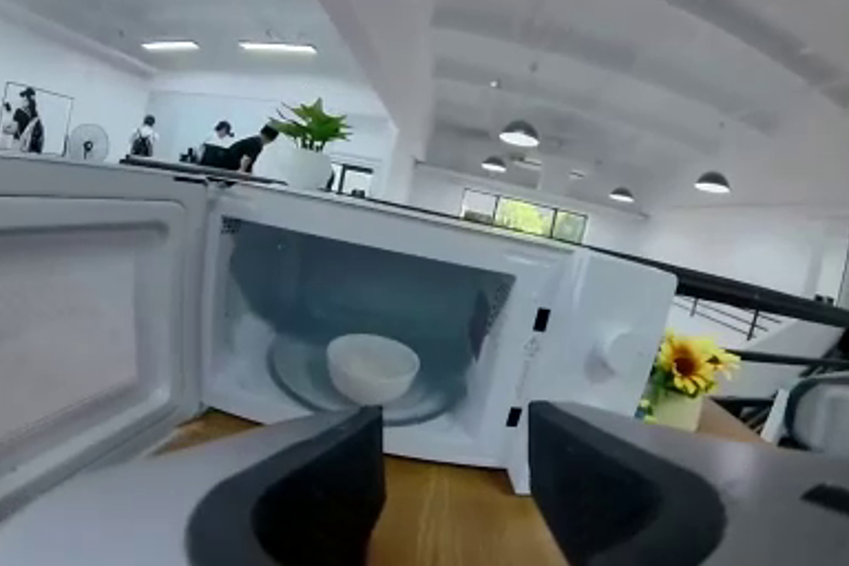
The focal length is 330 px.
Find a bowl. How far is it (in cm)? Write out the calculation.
Location: (372, 368)
Opposite edges: (328, 370), (418, 370)
Apparent span = 418 - 328 = 90 px
Physical span ≈ 9.5 cm
Depth = focal length * physical span / apparent span = 330 * 9.5 / 90 = 34.8 cm
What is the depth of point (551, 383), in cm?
27.7
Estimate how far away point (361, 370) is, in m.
0.331
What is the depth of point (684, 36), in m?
2.980
